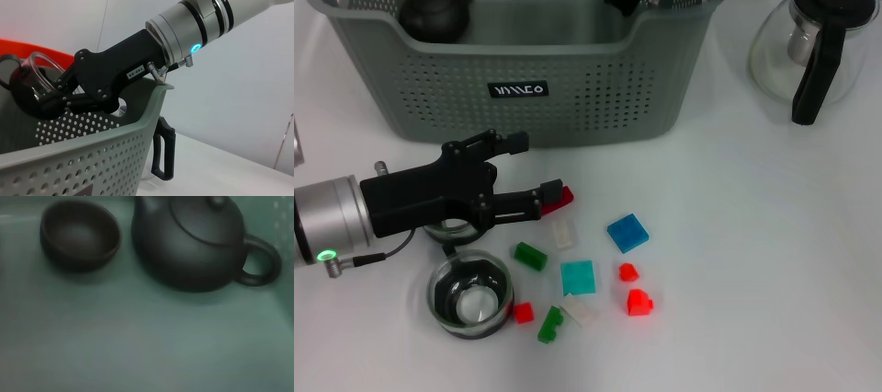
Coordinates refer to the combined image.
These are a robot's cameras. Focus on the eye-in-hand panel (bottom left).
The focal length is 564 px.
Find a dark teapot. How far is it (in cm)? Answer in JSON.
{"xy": [194, 240], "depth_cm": 34.8}
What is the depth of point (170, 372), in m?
0.341
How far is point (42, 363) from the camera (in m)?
0.308
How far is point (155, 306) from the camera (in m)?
0.368
